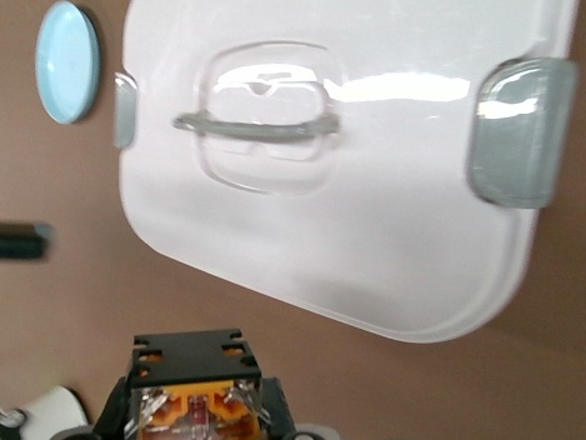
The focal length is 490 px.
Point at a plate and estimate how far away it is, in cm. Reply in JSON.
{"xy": [69, 51], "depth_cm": 77.3}
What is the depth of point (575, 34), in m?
0.322
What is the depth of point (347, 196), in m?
0.283
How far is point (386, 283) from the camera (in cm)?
27.1
